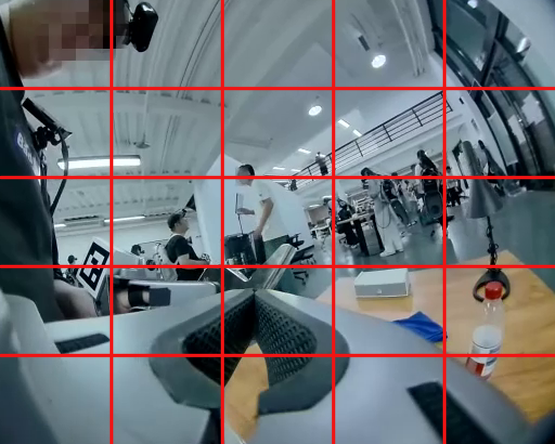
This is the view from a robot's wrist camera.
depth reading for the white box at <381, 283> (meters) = 0.7
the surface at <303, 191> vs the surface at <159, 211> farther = surface at <303, 191>
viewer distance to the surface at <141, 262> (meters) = 0.2
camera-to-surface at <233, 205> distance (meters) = 3.4
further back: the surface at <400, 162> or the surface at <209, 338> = surface at <400, 162>
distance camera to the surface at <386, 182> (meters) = 2.3
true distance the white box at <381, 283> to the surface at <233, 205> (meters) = 3.1
